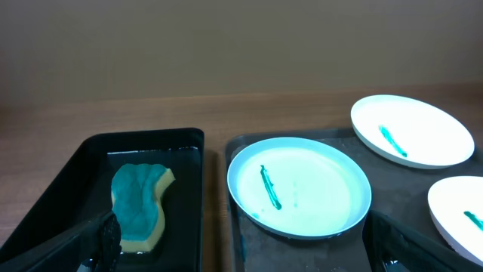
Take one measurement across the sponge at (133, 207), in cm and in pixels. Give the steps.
Physical size ≈ 5.6 cm
Edges: (112, 206), (162, 209)
Size in the image = √((162 − 112)² + (209 − 206)²) = 50 px
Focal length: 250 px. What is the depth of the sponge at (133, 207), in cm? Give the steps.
Distance = focal length × physical size ÷ size in the image = 250 × 5.6 ÷ 50 = 28.0 cm
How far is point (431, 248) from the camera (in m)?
0.065
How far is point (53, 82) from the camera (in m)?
0.554
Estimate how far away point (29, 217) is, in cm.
25.8
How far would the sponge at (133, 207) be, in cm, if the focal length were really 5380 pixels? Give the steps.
Distance = focal length × physical size ÷ size in the image = 5380 × 5.6 ÷ 50 = 602.6 cm
